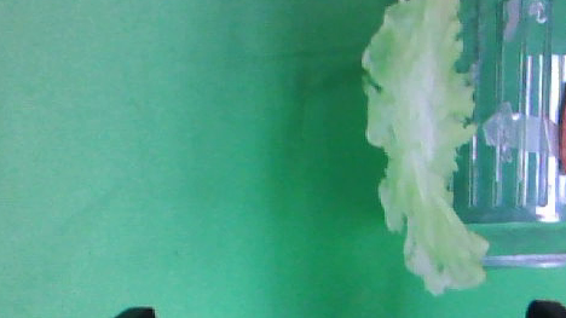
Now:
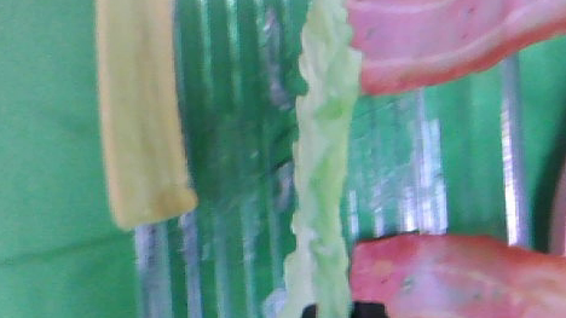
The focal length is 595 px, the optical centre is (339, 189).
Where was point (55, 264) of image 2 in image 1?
[313, 68]
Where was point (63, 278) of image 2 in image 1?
[319, 82]
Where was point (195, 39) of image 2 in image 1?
out of view
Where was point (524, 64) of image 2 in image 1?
out of view
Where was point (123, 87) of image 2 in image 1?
out of view
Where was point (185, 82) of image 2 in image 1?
out of view
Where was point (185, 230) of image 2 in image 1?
hidden
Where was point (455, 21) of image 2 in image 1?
out of view
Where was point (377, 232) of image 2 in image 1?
out of view
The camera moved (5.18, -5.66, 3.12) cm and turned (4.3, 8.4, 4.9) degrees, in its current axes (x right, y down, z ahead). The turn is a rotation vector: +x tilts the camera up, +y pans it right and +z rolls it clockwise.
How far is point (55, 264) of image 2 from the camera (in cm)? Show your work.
Same point in image 1: (313, 68)
Lens distortion: small
With the camera's turn undone = (313, 68) rotated by (-4.3, -8.4, -4.9) degrees = (217, 119)
Shift in x = 217 - 55 = 162 px
Pixels from centre = 217 - 339 = -122 px
Depth = (focal length * move right - pixels from centre * move ahead) / shift = (595 * 5.18 - (-122) * 3.12) / 162 = (3082.1 - (-380.64)) / 162 = 3462.74 / 162 = 21.4 cm
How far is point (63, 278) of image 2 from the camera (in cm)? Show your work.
Same point in image 1: (319, 82)
Lens distortion: small
With the camera's turn undone = (319, 82) rotated by (-4.3, -8.4, -4.9) degrees = (224, 132)
Shift in x = 224 - 63 = 161 px
Pixels from centre = 224 - 339 = -115 px
Depth = (focal length * move right - pixels from centre * move ahead) / shift = (595 * 5.18 - (-115) * 3.12) / 161 = (3082.1 - (-358.8)) / 161 = 3440.9 / 161 = 21.4 cm
